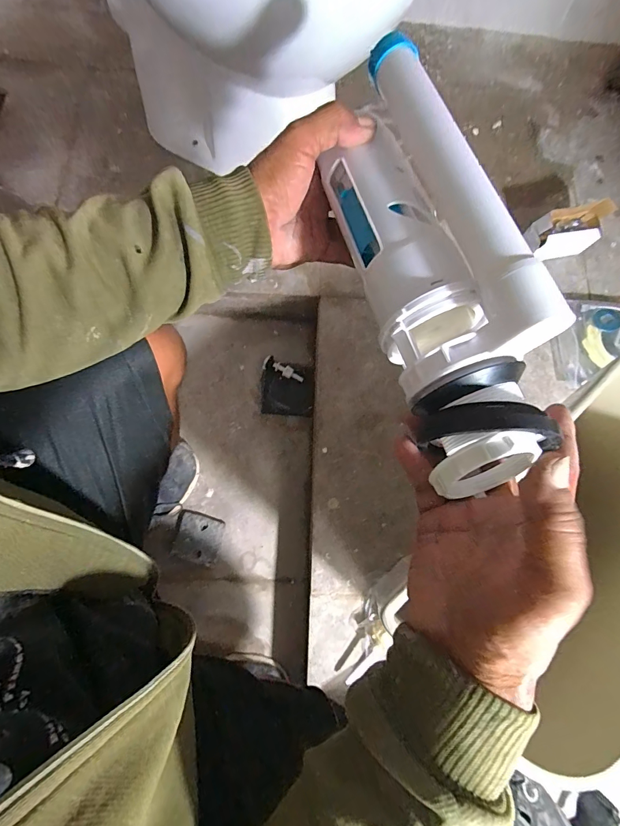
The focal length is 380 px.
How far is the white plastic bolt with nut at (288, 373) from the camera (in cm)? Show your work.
Edge pixels: (272, 366), (304, 378)
Actual size ≈ 6.6 cm
Apparent size = √((304 − 272)² + (378 − 366)²) = 34 px
Distance = focal length × actual size ÷ apparent size = 380 × 6.6 ÷ 34 = 73.8 cm
